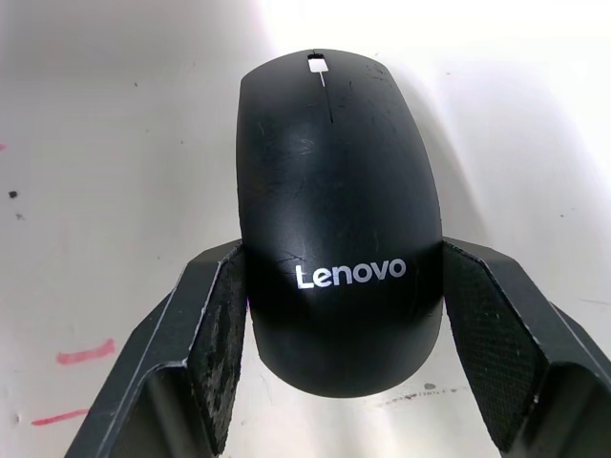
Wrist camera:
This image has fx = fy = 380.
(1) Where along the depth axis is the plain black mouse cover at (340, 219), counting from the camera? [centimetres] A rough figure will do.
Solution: About 9 centimetres
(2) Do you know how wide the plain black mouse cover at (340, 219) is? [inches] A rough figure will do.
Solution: About 2 inches
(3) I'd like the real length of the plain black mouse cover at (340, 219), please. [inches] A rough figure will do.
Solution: About 4 inches
